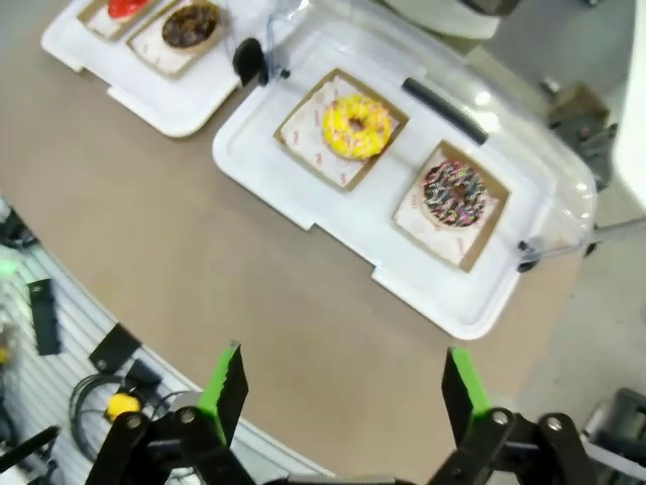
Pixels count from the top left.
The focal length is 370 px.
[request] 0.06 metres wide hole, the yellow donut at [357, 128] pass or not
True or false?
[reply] false
